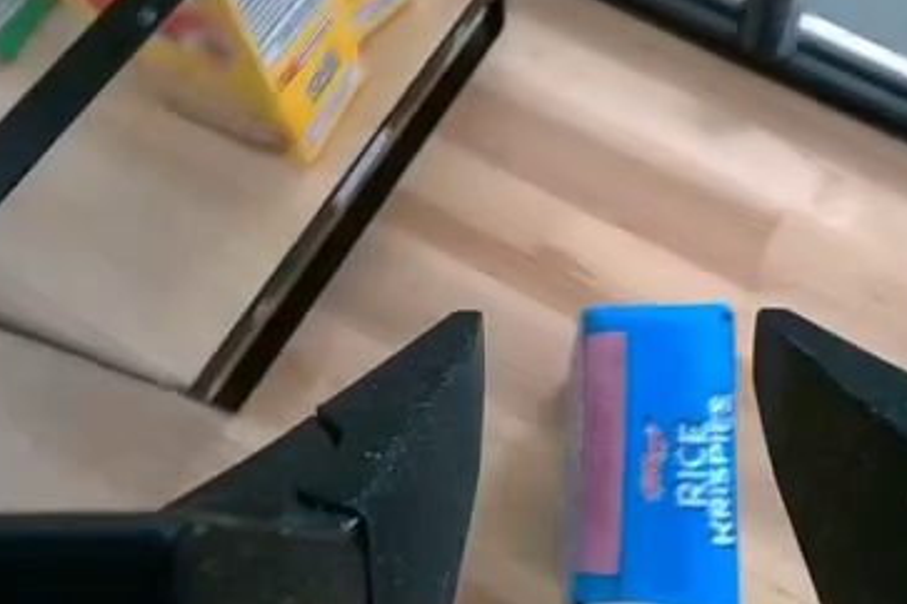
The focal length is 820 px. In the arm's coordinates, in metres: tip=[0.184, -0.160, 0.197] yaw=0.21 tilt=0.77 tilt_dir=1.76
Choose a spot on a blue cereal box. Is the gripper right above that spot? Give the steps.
Blue cereal box: at (650, 480)
Going straight down, the gripper lands at: (586, 431)
Offset right in the image ≈ 0.014 m
Offset up in the image ≈ -0.011 m
Image right, in the arm's axes = (cos(yaw), sin(yaw)) = (cos(0.21), sin(0.21)) = (0.978, 0.208)
Image up, in the arm's axes = (-sin(yaw), cos(yaw)) = (-0.208, 0.978)
Move = offset right * image right + offset up * image up = 0.014 * (0.978, 0.208) + (-0.011) * (-0.208, 0.978) = (0.016, -0.008) m
New position = tip + move = (0.184, -0.160) + (0.016, -0.008) = (0.200, -0.168) m
Distance to move = sqrt(0.016^2 + (-0.008)^2) = 0.018 m
Lined up (within 0.02 m)? 0.018 < 0.02, so yes
